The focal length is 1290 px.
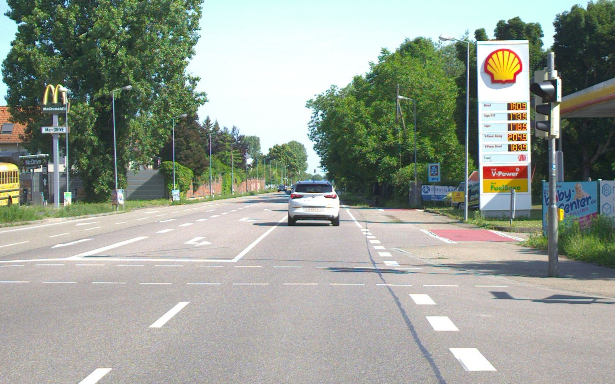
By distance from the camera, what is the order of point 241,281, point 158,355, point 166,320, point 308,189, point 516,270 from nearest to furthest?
point 158,355 < point 166,320 < point 241,281 < point 516,270 < point 308,189

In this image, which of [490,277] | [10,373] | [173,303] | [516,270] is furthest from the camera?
[516,270]

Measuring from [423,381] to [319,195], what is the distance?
34711 millimetres

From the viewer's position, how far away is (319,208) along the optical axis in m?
44.8

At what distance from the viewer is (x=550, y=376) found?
10.2 metres

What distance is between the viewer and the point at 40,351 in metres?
11.6

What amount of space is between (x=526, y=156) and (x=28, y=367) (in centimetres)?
4190

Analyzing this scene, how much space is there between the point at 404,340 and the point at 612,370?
8.74 feet

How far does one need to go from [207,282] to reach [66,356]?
8.42 meters

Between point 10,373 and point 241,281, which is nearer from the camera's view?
point 10,373

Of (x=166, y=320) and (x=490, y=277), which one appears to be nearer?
(x=166, y=320)

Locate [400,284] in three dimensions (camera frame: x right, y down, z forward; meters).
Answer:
(1.39, 1.39, 19.38)

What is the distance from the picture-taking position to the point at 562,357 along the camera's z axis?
11305mm

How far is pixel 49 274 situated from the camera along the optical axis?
2068 centimetres

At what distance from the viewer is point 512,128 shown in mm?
50961

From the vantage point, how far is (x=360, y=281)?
1981 cm

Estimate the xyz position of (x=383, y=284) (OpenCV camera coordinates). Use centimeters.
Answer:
(113, 138, 1935)

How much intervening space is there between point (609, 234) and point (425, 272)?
22.6 feet

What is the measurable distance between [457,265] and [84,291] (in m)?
8.75

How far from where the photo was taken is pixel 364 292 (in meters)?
17.9

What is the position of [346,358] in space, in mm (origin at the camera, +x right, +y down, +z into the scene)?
(340, 1435, 11214)

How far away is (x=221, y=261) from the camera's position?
80.7 feet

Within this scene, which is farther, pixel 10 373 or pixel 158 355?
pixel 158 355
